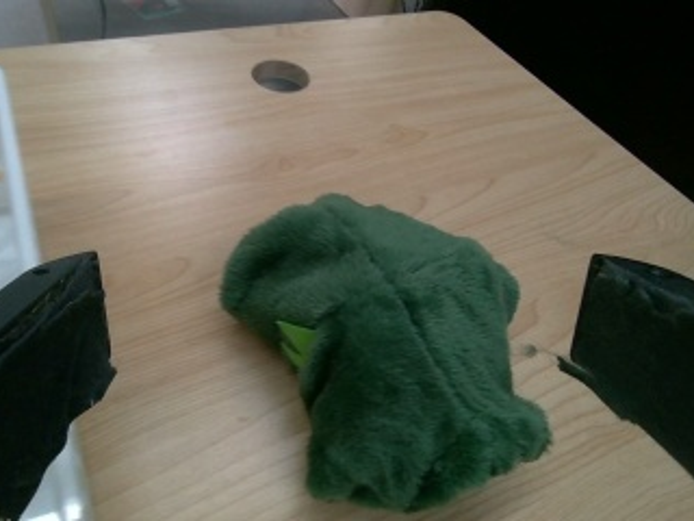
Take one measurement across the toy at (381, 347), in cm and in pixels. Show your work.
True span ~ 10.9 cm
Edge pixels: (301, 385), (517, 284)
Span in pixels = sqrt((517 - 301)**2 + (385 - 284)**2) = 238 px
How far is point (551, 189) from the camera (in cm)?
35.2
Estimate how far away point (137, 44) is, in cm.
39.6
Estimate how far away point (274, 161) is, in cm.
32.6
